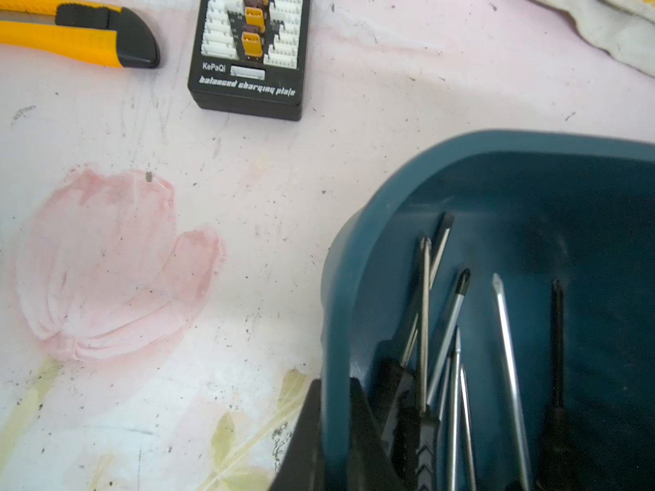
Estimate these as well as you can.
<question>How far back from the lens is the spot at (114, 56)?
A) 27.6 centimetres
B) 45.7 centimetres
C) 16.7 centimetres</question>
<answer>C)</answer>
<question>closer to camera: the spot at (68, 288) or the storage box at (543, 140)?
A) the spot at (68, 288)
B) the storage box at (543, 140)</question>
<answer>B)</answer>
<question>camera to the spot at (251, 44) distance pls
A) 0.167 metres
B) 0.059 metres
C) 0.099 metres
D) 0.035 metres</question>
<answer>A)</answer>
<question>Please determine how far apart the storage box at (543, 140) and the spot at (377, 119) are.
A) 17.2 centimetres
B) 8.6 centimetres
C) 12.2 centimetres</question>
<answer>C)</answer>
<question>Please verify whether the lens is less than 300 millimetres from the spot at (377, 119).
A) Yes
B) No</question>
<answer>A)</answer>
